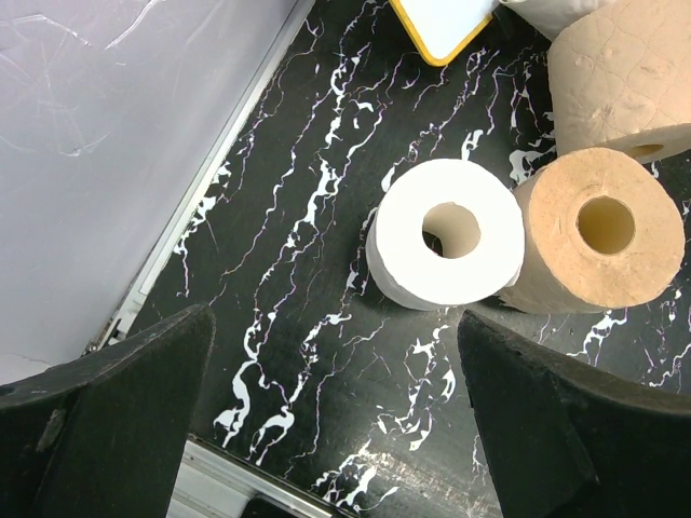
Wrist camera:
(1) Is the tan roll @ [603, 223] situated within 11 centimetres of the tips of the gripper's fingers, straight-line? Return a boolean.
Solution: False
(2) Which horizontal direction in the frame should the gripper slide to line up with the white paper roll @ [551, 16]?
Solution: right
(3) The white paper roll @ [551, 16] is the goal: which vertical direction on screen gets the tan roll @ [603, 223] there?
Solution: up
